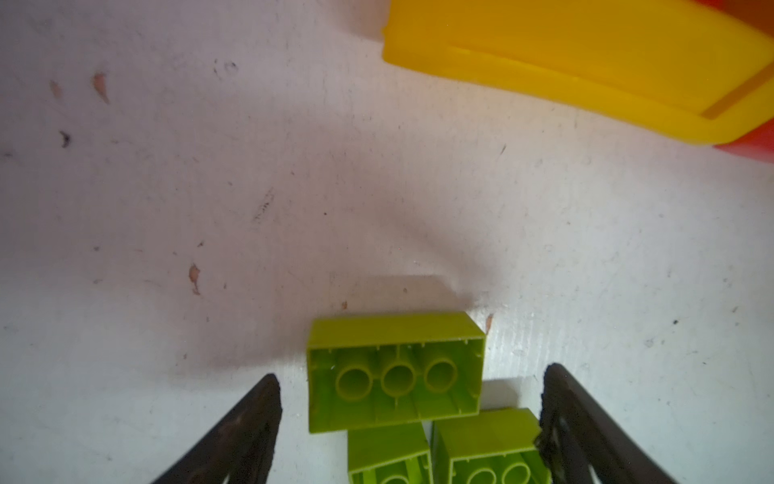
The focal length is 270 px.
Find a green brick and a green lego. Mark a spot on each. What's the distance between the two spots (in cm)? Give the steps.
Green brick: pixel (388, 452), depth ≈ 10.8 cm
Green lego: pixel (396, 368), depth ≈ 10.2 cm
Difference in the image plane ≈ 3.5 cm
Depth difference = 10.8 - 10.2 = 0.6 cm
Distance = sqrt(difference in the image plane^2 + depth difference^2) = sqrt(3.5^2 + 0.6^2) = 3.6 cm
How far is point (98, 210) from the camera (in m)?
0.092
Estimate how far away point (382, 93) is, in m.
0.099
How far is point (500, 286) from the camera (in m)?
0.122
